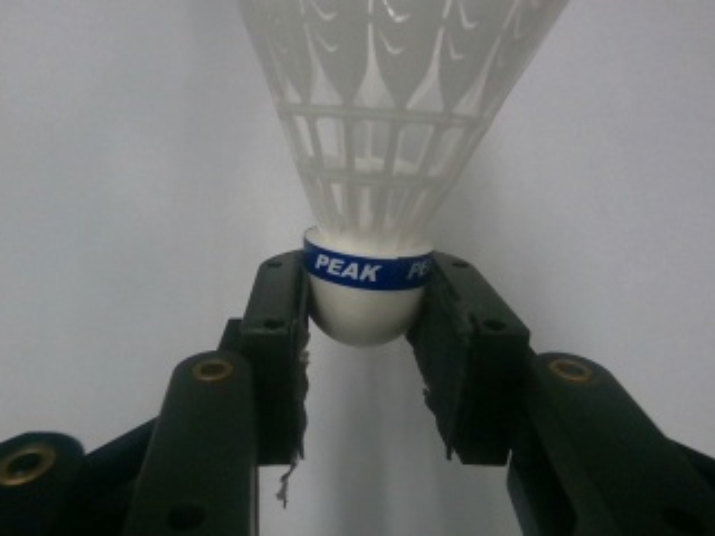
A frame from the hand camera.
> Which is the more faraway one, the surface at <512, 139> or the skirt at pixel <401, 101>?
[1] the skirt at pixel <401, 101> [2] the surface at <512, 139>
[2] the surface at <512, 139>
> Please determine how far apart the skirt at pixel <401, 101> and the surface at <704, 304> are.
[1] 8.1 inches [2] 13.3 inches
[1] 8.1 inches
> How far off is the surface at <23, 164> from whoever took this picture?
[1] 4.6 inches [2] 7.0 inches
[2] 7.0 inches
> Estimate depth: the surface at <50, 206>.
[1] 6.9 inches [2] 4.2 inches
[1] 6.9 inches
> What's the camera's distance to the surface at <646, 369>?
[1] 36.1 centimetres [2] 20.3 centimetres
[2] 20.3 centimetres
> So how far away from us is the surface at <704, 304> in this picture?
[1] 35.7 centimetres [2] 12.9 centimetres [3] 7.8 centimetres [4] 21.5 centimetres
[4] 21.5 centimetres
